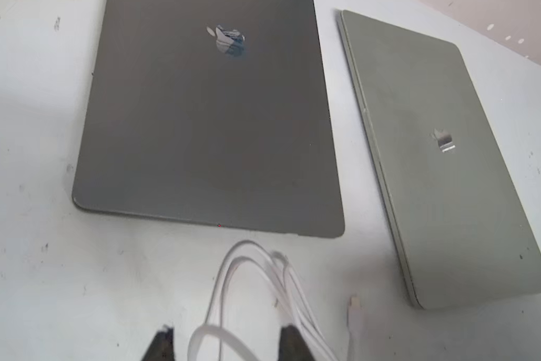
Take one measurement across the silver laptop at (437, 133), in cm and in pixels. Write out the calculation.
Actual span: about 29.6 cm
Edge pixels: (408, 30), (484, 301)
Apparent span = sqrt((484 - 408)^2 + (301 - 30)^2) = 281 px
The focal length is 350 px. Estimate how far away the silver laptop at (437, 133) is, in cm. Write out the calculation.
Distance = focal length * actual span / apparent span = 350 * 29.6 / 281 = 36.9 cm
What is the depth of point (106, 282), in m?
0.213
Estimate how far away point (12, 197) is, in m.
0.210
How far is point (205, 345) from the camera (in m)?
0.223
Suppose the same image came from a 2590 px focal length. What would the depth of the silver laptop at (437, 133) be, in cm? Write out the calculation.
Distance = focal length * actual span / apparent span = 2590 * 29.6 / 281 = 272.8 cm
